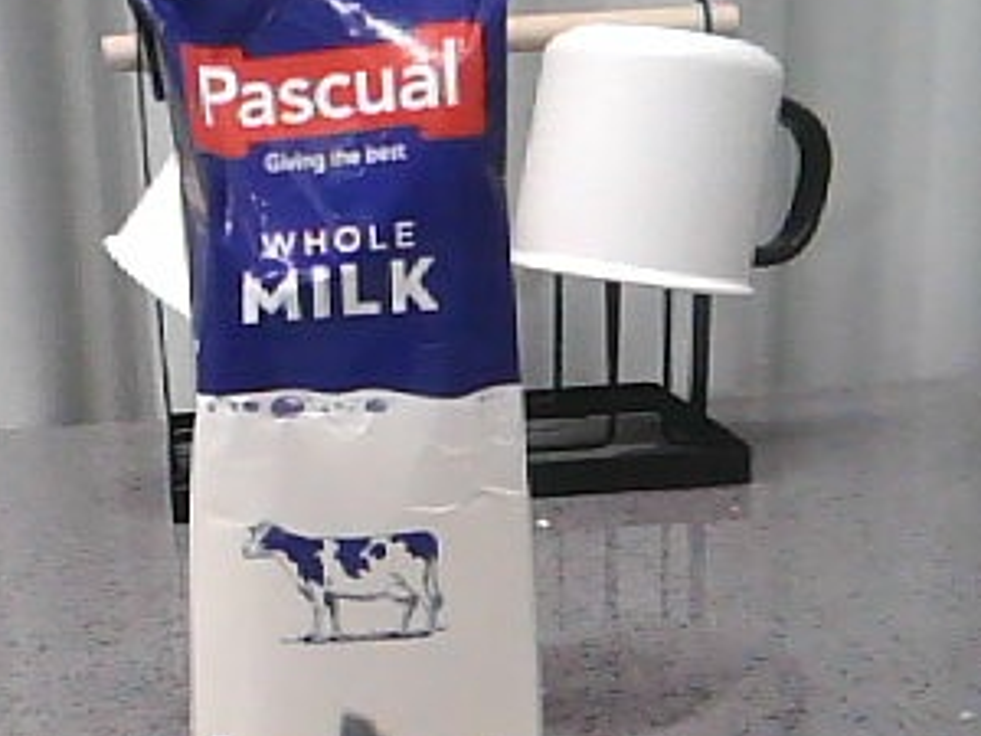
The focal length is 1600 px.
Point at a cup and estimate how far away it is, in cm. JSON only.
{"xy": [655, 125], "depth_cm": 55.9}
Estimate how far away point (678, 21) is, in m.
0.628
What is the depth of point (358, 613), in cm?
32.1
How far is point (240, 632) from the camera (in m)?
0.323
